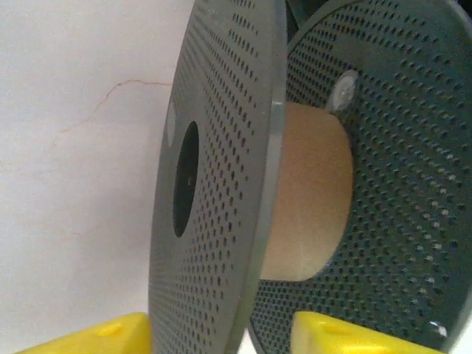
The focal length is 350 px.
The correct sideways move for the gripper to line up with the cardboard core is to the right.
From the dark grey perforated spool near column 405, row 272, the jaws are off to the left as seen in the photo.
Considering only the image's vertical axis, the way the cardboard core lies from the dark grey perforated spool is up.
